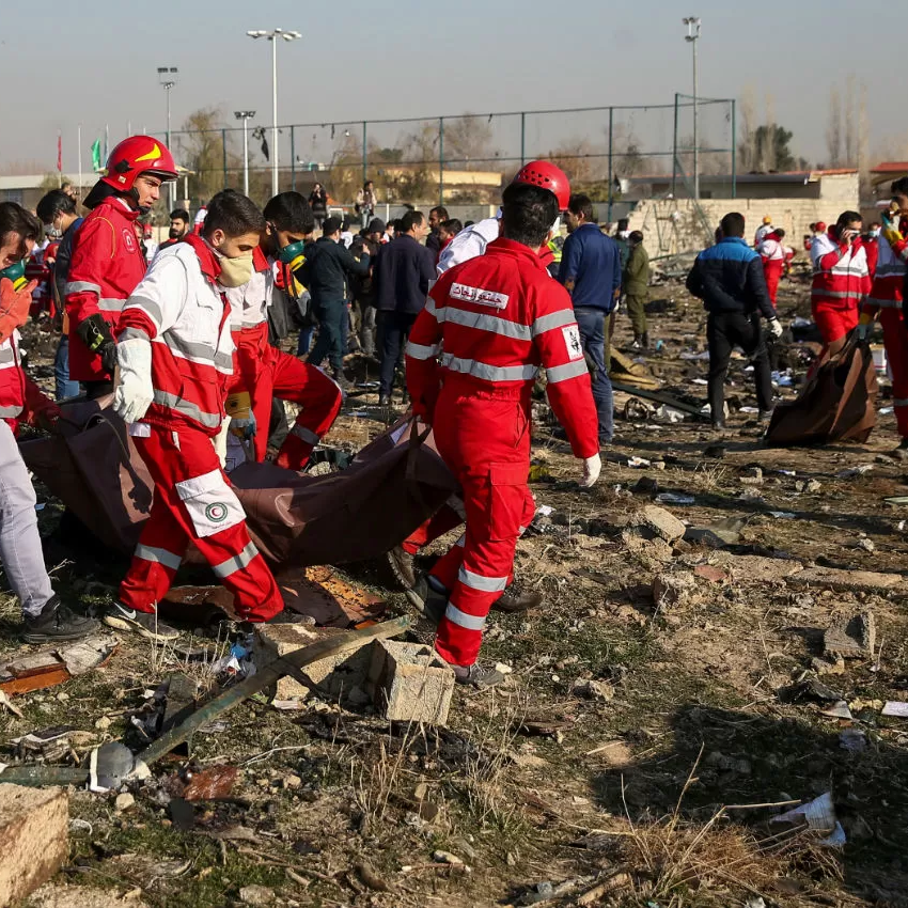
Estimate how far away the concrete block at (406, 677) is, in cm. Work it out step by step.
Edges: (367, 682), (455, 682)
Physical size ≈ 29.8 cm
Size in pixels = 455 - 367 = 88 px
Focal length ≈ 1270 px
Distance from the camera = focal length · physical size / size in pixels = 1270 · 29.8 / 88 = 430.1 cm
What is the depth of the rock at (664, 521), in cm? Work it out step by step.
Edges: (641, 507), (681, 537)
Physical size ≈ 27.1 cm
Size in pixels = √((681 - 641)² + (537 - 507)²) = 50 px
Distance from the camera = focal length · physical size / size in pixels = 1270 · 27.1 / 50 = 688.3 cm
